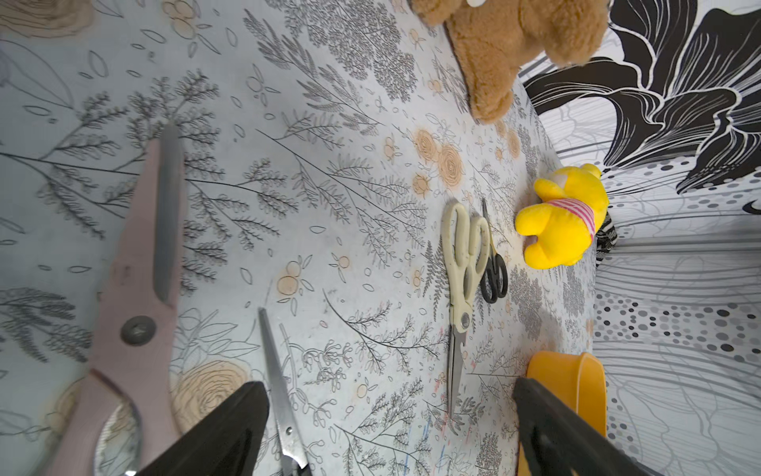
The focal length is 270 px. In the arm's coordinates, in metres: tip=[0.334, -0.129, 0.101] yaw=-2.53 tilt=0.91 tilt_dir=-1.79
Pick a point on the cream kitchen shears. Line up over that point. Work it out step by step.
Cream kitchen shears: pixel (464, 319)
Spot straight below the gripper: (282, 340)
Offset right in the picture ~ 0.183 m
Offset up in the picture ~ -0.010 m, ignoring height (the point only appears above the landing spot because of the viewpoint)
Picture right, in the arm's axes = (cos(yaw), sin(yaw)) = (cos(-2.53), sin(-2.53)) = (-0.819, -0.574)
Picture up, in the arm's axes = (-sin(yaw), cos(yaw)) = (0.574, -0.819)
Move = offset right * picture right + offset up * picture up = 0.183 * (-0.819, -0.574) + (-0.010) * (0.574, -0.819) = (-0.156, -0.097) m
New position = tip + move = (0.334, -0.129) + (-0.156, -0.097) = (0.178, -0.226) m
Distance to move = sqrt((-0.156)**2 + (-0.097)**2) = 0.184 m
Already lined up (within 0.02 m)? 0.184 >= 0.02, so no
